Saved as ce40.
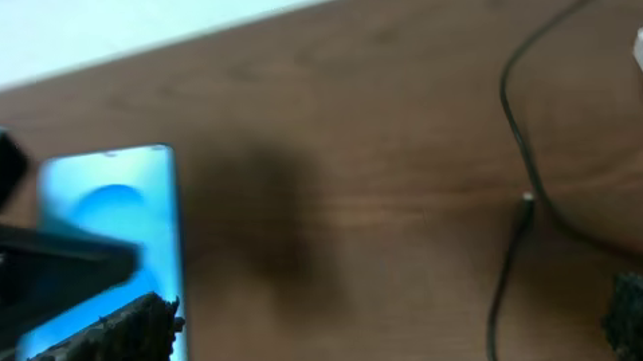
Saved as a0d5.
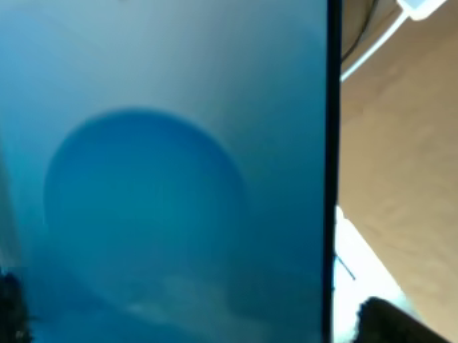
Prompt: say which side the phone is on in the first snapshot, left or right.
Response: left

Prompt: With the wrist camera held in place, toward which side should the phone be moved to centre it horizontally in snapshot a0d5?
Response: right

